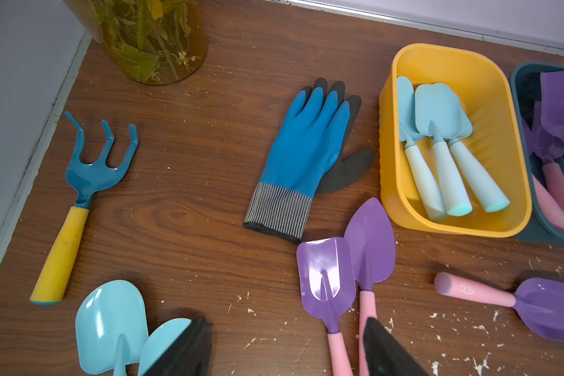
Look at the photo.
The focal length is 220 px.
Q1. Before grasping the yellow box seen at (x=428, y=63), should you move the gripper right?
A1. yes

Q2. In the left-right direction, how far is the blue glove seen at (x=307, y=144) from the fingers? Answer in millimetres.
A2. right by 36 millimetres

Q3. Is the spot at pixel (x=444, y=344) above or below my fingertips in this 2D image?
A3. below

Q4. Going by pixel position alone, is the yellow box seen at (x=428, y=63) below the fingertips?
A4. no

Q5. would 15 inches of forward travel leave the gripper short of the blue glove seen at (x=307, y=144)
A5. no

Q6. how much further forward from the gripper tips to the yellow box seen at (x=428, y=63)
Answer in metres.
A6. 0.318 metres

